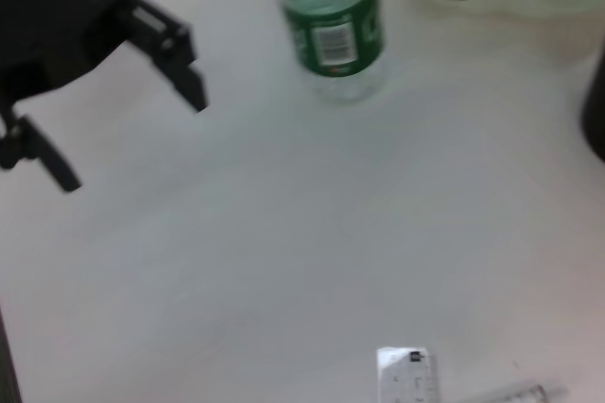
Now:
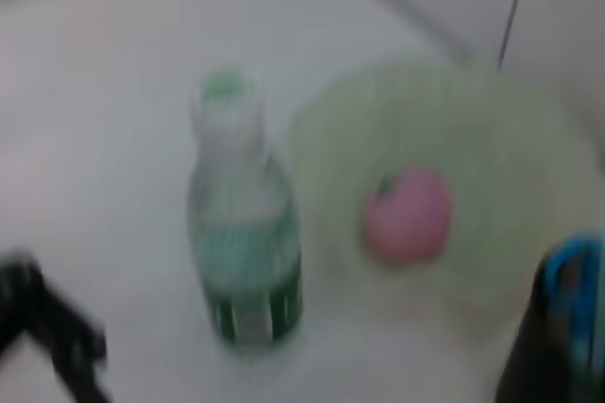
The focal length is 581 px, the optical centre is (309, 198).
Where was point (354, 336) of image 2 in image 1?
[436, 77]
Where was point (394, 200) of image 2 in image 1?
out of view
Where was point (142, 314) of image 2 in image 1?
[232, 68]
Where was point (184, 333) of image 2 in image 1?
[272, 82]
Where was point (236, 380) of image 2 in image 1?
[322, 120]
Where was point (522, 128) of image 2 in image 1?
out of view
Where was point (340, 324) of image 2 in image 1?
[422, 67]
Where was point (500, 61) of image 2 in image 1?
out of view
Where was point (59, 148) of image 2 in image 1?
out of view
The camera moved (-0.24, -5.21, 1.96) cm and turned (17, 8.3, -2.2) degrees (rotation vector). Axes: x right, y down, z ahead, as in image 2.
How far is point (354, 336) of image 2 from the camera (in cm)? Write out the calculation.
Same point in image 1: (436, 77)
Lens distortion: small
Corrected for the turn = (436, 77) rotated by (-17, -8.3, 2.2) degrees = (349, 255)
Disparity in y = 255 - 336 = -81 px
Pixels from centre = 255 - 198 = 57 px
Depth = (focal length * move down - pixels from centre * move ahead) / disparity = (581 * (-5.21) - 57 * 1.96) / (-81) = (-3027.01 - 111.72) / (-81) = -3138.73 / (-81) = 38.7 cm
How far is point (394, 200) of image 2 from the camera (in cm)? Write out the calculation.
Same point in image 1: out of view, so can't triangulate
Estimated depth ≈ 41.4 cm
